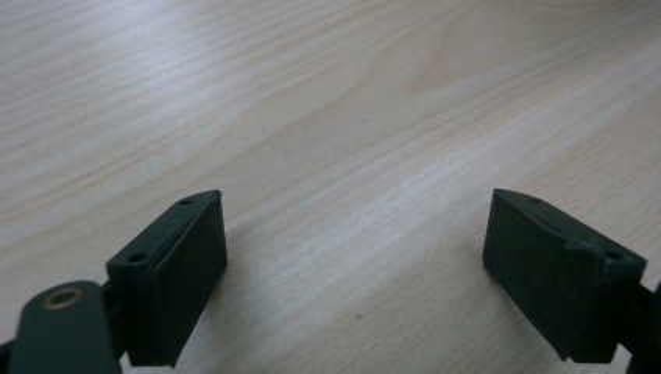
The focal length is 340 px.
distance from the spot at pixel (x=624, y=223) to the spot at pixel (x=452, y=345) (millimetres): 74
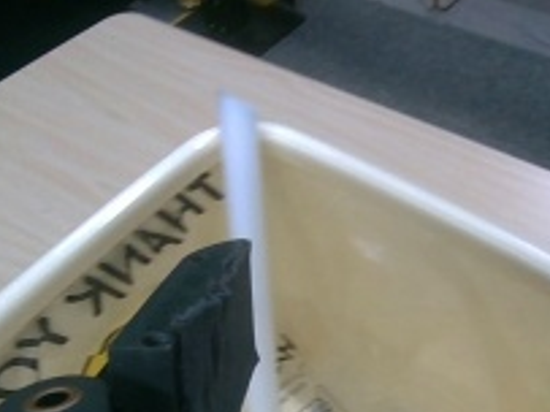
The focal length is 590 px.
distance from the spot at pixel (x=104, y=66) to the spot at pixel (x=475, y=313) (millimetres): 414
